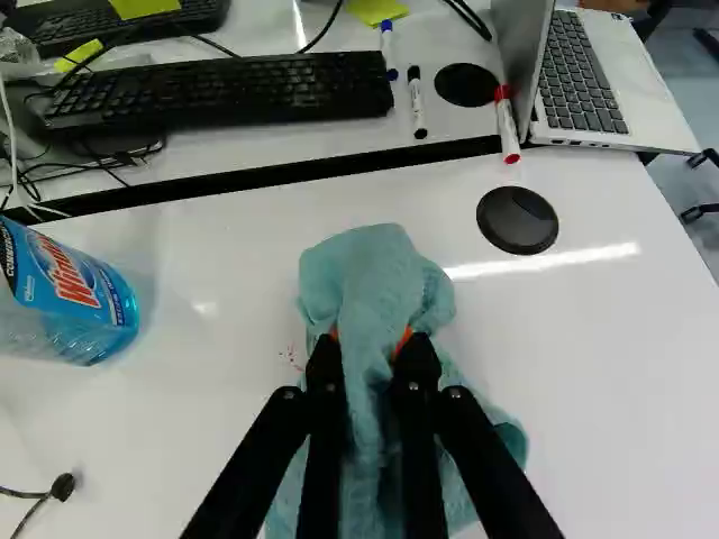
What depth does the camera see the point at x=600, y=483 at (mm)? 215 mm
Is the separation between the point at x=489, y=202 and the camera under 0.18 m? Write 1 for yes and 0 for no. 0
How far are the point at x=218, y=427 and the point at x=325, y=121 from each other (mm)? 364 mm
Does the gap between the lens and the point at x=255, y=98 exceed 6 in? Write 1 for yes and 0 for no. 1
